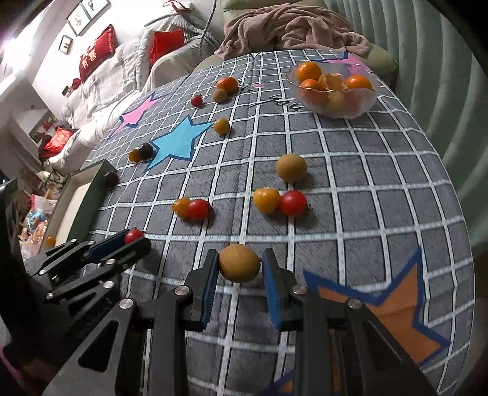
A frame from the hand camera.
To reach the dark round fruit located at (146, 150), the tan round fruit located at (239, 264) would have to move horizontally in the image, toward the left.
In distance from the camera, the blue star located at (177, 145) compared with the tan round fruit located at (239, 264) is farther.
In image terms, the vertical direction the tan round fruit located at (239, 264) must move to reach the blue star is up.
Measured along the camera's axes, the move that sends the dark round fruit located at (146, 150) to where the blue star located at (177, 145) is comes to 0.053 m right, 0.003 m up and 0.002 m back.
